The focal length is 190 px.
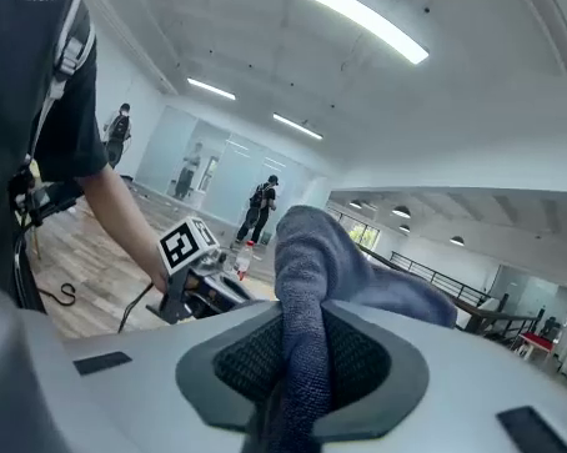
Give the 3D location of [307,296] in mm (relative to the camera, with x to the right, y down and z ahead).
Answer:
(12, 37, 97)

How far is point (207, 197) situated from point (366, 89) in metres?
4.634

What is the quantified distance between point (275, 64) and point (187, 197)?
4.027 metres

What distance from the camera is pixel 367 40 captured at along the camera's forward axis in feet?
5.734

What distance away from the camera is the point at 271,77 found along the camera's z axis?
3.571m

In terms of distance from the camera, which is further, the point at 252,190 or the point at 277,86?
the point at 252,190

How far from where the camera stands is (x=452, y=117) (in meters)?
1.785

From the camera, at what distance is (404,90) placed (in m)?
2.278

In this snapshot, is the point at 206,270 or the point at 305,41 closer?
the point at 206,270

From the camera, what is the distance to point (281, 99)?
4233 millimetres

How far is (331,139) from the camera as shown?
195.39 inches

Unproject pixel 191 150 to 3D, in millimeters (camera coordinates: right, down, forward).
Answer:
(-2578, -2046, 4777)

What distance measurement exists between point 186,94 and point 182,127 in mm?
991

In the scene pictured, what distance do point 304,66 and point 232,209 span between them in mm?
3906

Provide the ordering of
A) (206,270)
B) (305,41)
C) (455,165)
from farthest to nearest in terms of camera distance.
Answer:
(305,41) → (455,165) → (206,270)

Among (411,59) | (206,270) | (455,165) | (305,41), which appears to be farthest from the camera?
(305,41)

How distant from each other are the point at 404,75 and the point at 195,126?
5.049 meters

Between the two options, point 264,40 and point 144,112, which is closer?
point 264,40

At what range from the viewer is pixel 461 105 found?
1620mm

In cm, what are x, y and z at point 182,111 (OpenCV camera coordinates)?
(-288.3, -310.5, 445.2)

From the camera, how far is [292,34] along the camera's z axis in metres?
2.184

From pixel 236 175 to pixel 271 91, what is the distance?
7.862ft

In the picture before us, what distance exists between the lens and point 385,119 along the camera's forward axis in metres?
3.240
